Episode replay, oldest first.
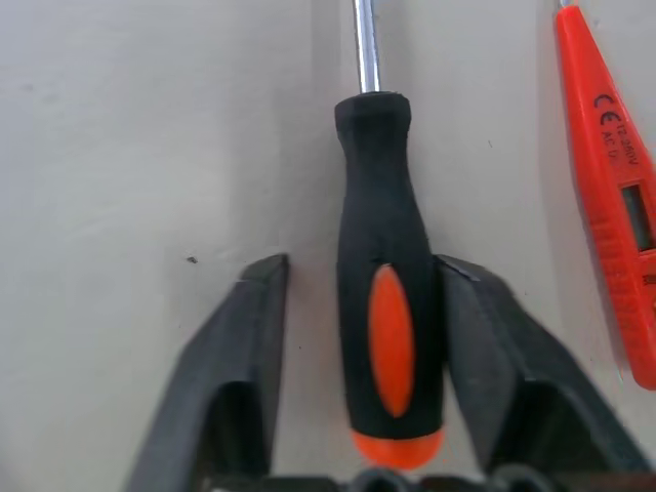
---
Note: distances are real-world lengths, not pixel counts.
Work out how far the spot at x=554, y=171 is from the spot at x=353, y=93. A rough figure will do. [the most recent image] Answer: Between the spot at x=554, y=171 and the spot at x=353, y=93, the distance is 0.06 metres.
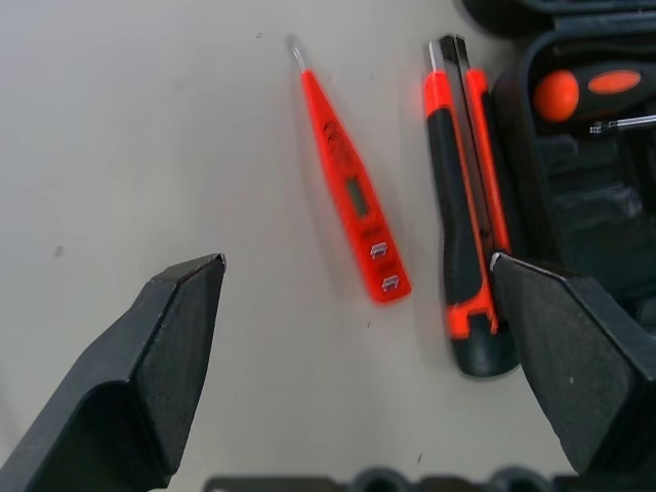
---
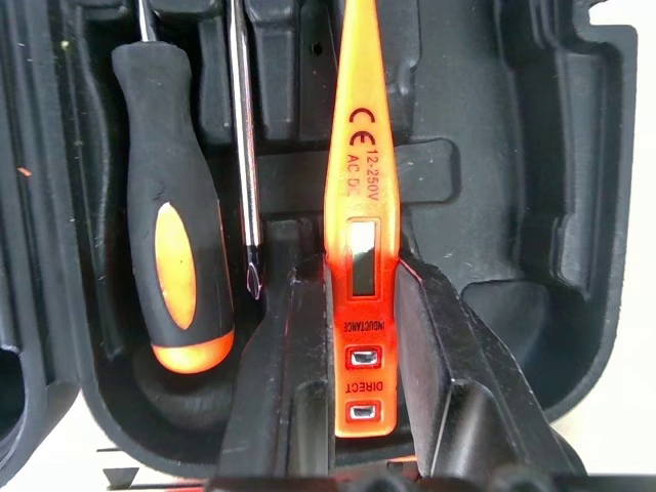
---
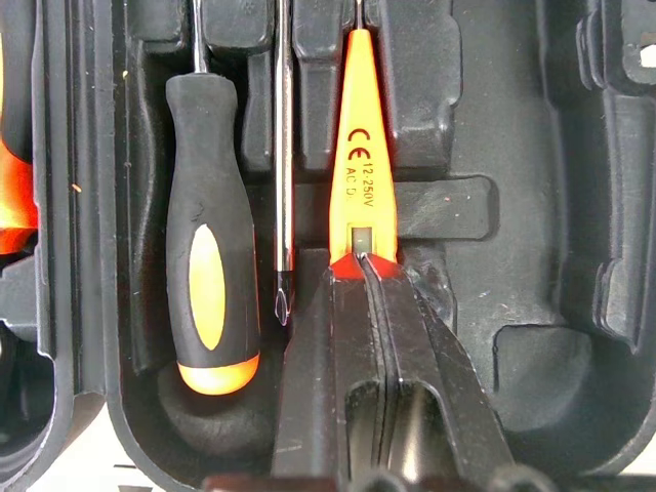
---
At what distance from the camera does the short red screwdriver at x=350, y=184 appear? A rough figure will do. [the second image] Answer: Relative to the camera, the short red screwdriver at x=350, y=184 sits at a depth of 0.16 metres.
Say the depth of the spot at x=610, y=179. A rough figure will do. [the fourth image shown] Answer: The range from the camera to the spot at x=610, y=179 is 0.11 metres.
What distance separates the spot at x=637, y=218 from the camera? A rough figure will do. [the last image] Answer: Along the camera's viewing axis, the spot at x=637, y=218 is 0.10 metres out.
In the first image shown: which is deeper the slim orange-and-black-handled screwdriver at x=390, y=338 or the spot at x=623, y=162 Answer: As for the slim orange-and-black-handled screwdriver at x=390, y=338 and the spot at x=623, y=162, the farther away is the spot at x=623, y=162.
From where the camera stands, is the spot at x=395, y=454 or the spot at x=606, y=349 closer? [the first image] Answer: Of the spot at x=395, y=454 and the spot at x=606, y=349, the camera is closer to the spot at x=395, y=454.
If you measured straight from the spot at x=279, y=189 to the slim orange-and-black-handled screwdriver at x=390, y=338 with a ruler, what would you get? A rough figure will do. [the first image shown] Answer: The actual distance between the spot at x=279, y=189 and the slim orange-and-black-handled screwdriver at x=390, y=338 is close to 0.05 metres.
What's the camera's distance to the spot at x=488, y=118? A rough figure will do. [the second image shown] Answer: The spot at x=488, y=118 lies at roughly 0.18 metres from the camera.
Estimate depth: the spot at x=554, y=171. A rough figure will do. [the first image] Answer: Looking through the camera, the spot at x=554, y=171 is about 0.11 metres away.
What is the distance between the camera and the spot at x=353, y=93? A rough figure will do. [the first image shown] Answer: The distance between the lens and the spot at x=353, y=93 is 0.11 metres.
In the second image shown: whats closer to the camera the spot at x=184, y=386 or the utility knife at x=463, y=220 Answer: The nearer to the camera, of the spot at x=184, y=386 and the utility knife at x=463, y=220, is the spot at x=184, y=386.
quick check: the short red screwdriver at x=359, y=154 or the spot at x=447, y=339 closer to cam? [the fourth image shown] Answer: Out of the short red screwdriver at x=359, y=154 and the spot at x=447, y=339, closest to the camera is the spot at x=447, y=339.
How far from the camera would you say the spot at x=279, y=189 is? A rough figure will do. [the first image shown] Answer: The camera is separated from the spot at x=279, y=189 by 0.10 metres.
